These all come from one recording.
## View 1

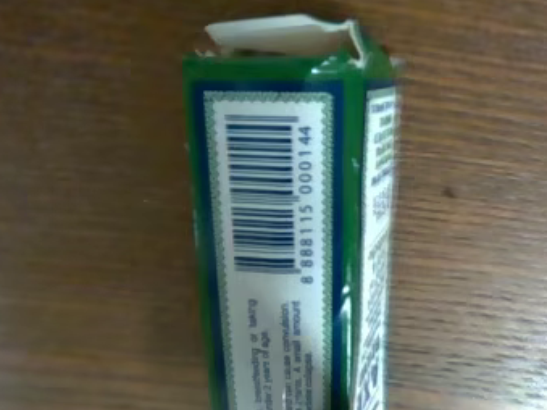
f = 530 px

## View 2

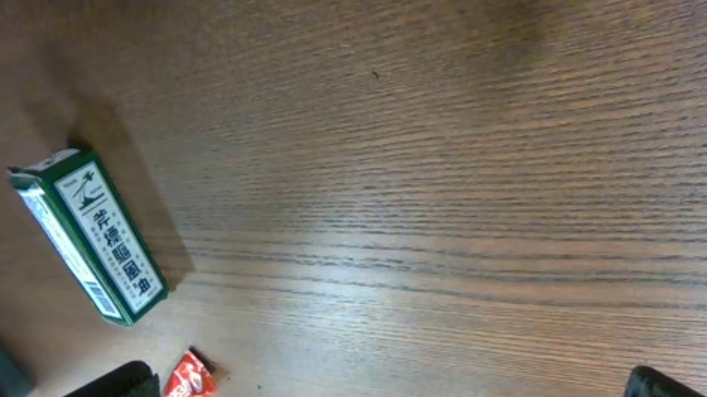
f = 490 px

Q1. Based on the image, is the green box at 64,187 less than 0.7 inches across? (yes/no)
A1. No.

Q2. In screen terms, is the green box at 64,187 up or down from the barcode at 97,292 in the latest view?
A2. Up.

